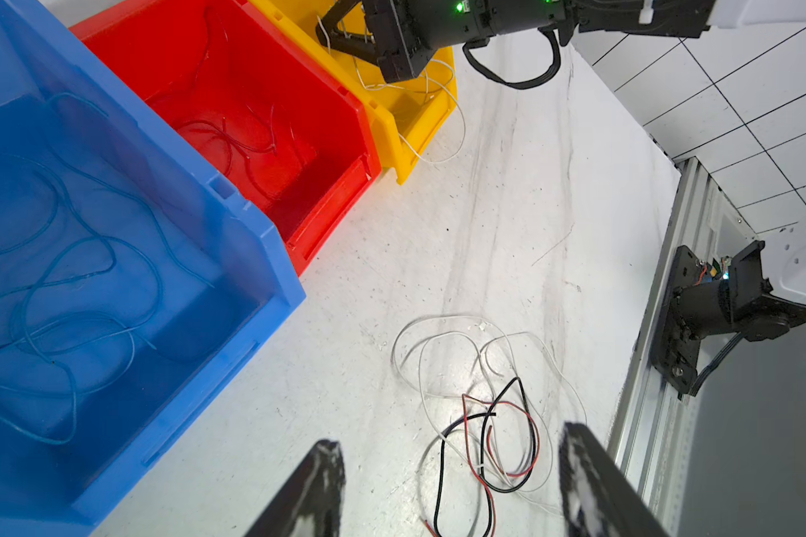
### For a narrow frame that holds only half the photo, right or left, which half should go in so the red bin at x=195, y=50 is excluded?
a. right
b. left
a

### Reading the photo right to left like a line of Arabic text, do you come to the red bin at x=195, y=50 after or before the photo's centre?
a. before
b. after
b

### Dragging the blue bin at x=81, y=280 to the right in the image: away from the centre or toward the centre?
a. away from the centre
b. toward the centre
b

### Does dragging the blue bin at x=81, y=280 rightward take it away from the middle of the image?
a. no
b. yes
a

